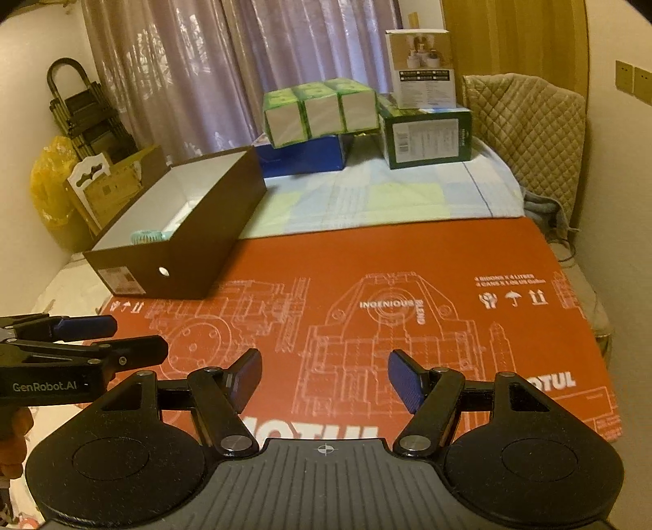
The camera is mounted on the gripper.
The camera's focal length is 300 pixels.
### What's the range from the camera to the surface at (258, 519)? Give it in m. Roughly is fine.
0.04

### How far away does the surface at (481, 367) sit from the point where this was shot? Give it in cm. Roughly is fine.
28

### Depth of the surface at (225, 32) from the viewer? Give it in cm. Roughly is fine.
117

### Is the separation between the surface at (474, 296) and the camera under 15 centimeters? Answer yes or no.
No.

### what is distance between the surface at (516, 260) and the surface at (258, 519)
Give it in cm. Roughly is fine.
46

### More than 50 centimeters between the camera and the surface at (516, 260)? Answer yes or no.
No.

